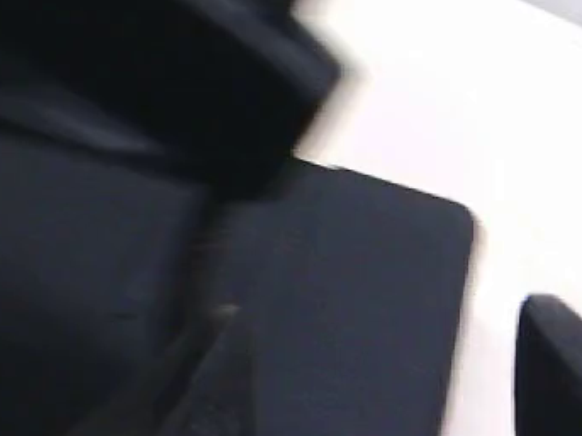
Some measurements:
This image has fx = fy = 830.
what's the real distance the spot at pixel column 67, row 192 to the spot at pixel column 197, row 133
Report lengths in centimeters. approximately 18.0 cm
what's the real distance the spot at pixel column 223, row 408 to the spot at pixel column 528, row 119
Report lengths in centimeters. approximately 36.8 cm
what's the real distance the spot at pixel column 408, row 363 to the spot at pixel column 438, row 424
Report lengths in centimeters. approximately 2.1 cm
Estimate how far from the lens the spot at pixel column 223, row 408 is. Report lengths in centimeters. approximately 10.0 cm
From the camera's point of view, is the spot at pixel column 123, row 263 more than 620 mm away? nope
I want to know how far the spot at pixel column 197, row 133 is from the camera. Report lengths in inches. approximately 4.7 in
